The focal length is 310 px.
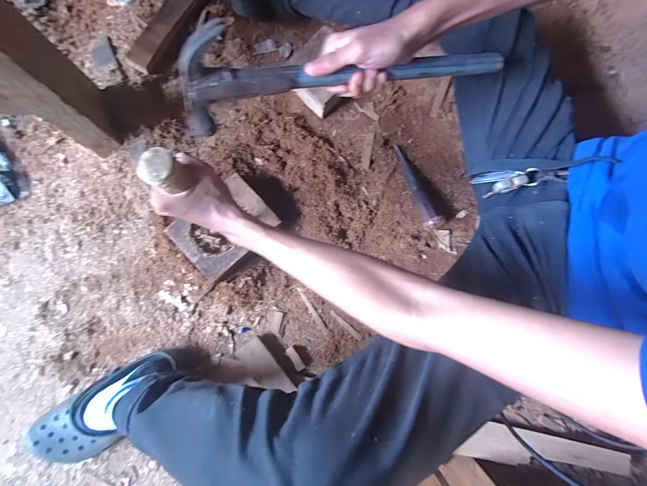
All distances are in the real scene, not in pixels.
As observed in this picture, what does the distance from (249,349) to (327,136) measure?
1.575ft

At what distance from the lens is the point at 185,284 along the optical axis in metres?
0.631

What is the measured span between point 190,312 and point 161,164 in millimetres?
394

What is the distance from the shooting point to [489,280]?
412mm

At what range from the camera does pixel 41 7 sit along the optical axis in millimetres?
757

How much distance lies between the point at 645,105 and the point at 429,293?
32.14 inches

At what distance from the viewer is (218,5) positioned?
711mm

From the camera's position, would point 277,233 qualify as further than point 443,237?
No

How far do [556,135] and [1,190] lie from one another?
1.043 metres

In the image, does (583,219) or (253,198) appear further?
(253,198)

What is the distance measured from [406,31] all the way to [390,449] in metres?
0.402

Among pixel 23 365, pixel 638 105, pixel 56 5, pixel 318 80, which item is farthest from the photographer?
pixel 56 5

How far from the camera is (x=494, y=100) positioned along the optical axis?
47.4 cm

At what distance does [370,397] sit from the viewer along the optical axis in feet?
0.941

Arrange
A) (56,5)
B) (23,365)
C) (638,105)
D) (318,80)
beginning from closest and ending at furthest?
1. (318,80)
2. (23,365)
3. (638,105)
4. (56,5)

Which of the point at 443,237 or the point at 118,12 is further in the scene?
the point at 118,12

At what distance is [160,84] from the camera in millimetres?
678

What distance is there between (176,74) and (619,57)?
1003mm

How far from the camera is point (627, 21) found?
69.4 cm

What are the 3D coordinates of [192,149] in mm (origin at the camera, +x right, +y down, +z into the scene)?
(-278, -197, 648)

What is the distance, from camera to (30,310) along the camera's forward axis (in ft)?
2.065

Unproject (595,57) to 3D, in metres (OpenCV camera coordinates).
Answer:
(0.624, -0.426, 0.703)

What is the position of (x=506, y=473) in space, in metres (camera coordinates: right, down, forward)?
(0.328, 0.414, 0.551)
